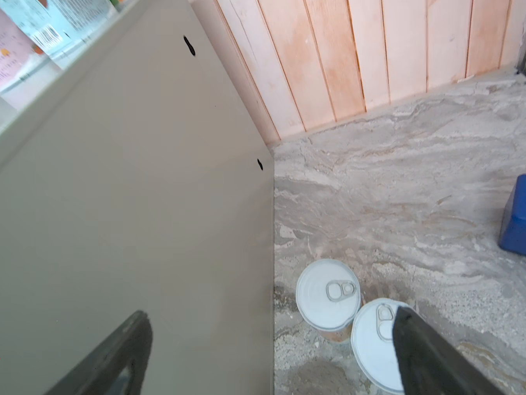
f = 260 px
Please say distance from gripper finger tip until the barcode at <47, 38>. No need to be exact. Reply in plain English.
27 cm.
